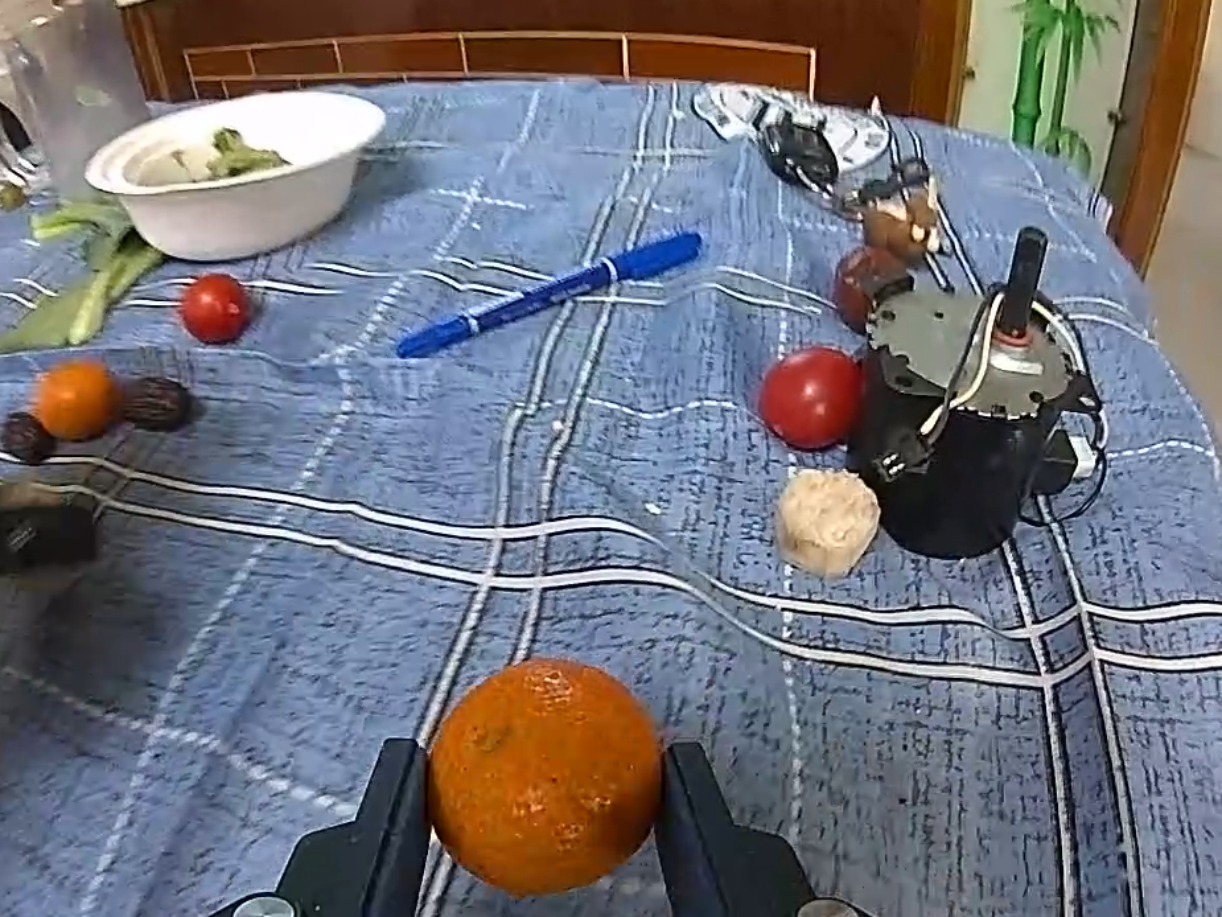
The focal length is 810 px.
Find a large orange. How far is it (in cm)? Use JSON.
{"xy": [543, 774], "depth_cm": 10.6}
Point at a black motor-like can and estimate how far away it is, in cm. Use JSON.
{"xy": [965, 445], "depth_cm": 17.6}
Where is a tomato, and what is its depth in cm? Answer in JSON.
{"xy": [214, 307], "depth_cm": 30.3}
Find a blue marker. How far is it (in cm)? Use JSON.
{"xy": [554, 292], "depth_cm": 30.4}
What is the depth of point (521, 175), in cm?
39.2
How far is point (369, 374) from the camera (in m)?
0.269
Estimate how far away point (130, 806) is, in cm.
17.6
